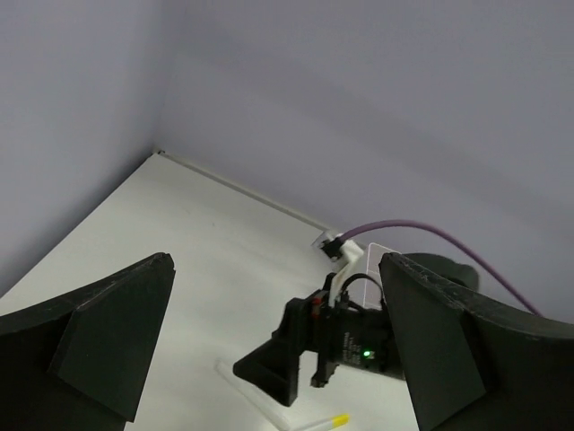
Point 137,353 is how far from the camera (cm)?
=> About 11.7 centimeters.
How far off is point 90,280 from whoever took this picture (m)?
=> About 0.479 meters.
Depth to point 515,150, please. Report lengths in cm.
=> About 68.4 centimeters.
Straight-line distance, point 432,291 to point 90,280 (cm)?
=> About 49.8 centimeters.
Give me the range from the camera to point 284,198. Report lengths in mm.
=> About 823 millimeters.
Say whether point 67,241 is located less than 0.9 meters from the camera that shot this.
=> Yes.
